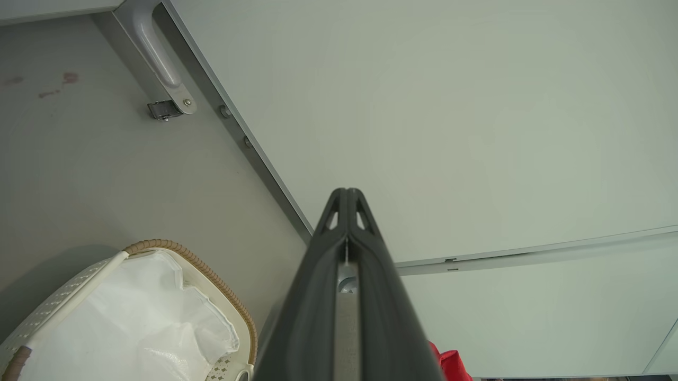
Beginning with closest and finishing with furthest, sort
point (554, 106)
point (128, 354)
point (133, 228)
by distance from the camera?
point (128, 354) < point (133, 228) < point (554, 106)

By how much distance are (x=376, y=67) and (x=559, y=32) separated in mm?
324

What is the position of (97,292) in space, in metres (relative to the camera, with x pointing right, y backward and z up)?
(-0.311, -0.311, -0.144)

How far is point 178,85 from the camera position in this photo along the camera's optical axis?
49.1 centimetres

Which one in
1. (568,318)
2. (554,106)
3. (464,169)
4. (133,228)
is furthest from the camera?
(568,318)

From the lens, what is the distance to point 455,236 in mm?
758

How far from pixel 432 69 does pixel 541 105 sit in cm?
23.2

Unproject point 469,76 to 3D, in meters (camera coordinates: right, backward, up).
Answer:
(0.257, -0.503, 0.207)

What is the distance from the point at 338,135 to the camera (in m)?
0.628

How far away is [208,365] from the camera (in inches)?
16.70

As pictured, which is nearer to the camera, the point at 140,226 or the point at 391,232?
the point at 140,226

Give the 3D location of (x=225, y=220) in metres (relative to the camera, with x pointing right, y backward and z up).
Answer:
(-0.278, -0.622, -0.098)

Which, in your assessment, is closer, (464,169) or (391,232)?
(464,169)

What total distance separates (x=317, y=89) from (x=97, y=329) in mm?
542

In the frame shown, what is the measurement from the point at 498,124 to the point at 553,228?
0.375 m

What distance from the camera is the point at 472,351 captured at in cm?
112.8

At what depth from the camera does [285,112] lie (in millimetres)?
615

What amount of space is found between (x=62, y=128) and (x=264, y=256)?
0.498 meters

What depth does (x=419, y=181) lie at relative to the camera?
2.189 feet

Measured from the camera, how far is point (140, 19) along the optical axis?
1.348ft

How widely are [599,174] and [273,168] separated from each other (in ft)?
2.623

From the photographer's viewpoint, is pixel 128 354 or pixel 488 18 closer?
pixel 128 354

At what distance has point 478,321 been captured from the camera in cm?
98.6
